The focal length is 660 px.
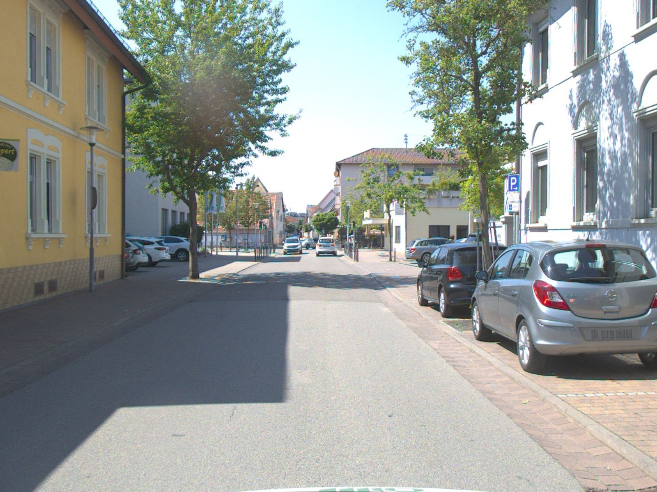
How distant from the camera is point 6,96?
1421 cm

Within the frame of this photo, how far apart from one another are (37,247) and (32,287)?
0.94 m

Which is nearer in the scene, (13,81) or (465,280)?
(465,280)

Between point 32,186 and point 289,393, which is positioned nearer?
point 289,393

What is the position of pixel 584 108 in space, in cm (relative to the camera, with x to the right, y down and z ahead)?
(527, -270, 1358)

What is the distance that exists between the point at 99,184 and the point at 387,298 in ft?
33.9

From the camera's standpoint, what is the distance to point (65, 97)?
59.2 feet

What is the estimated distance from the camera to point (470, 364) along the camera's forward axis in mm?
8864

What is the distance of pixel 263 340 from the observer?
10.9m

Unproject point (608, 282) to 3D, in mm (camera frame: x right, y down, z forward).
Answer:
(2965, 371, 6980)

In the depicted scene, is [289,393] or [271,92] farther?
[271,92]

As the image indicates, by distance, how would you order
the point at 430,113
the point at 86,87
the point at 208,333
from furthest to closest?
the point at 86,87 > the point at 430,113 > the point at 208,333

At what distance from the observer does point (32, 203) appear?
16.2 metres

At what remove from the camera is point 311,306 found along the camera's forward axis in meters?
15.7

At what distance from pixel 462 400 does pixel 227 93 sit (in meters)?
18.5

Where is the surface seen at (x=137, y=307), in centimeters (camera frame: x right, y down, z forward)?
(-467, 144, 1631)

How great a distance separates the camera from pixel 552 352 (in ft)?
24.1

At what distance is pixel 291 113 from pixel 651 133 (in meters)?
18.4

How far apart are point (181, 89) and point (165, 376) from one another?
1651 centimetres

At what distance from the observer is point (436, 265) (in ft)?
47.4

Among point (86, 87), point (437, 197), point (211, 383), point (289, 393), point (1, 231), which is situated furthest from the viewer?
point (437, 197)

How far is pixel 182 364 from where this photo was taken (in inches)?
359

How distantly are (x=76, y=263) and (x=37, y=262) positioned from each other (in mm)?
2845
